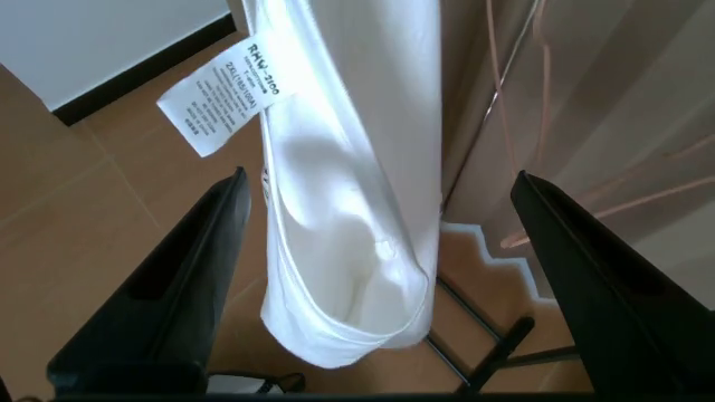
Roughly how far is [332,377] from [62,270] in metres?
0.952

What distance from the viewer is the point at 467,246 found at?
118.1cm

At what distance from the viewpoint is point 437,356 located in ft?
3.444

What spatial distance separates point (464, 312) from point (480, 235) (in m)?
0.261

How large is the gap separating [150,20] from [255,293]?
4.084ft

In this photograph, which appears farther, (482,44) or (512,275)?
(512,275)

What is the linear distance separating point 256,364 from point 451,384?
0.563 m

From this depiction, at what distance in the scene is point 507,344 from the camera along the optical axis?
1.046 metres

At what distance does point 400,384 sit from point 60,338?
1.032 m

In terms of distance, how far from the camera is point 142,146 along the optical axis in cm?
137.8

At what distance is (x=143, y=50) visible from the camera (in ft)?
5.133

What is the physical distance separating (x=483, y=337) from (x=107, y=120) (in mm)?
1598

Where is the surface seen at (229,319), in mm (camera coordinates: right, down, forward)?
(-379, 369, 1093)

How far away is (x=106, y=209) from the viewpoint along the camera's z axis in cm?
127.0

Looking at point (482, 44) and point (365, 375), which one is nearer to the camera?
point (482, 44)

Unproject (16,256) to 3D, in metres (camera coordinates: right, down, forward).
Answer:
(-1.140, 0.195, 1.201)

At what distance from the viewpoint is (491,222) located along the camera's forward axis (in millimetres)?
1189

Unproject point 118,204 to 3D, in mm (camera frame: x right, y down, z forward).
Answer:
(-840, 22, 1278)

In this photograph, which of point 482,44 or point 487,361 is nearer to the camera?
point 482,44

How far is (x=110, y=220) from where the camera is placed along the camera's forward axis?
1252mm

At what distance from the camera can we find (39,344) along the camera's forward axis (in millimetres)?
1071
